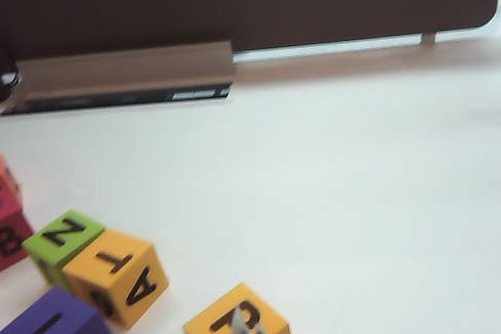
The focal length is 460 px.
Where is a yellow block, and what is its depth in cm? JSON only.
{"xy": [116, 275], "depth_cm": 35.1}
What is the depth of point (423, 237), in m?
0.41
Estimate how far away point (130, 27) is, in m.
0.77
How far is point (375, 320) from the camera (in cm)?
35.0
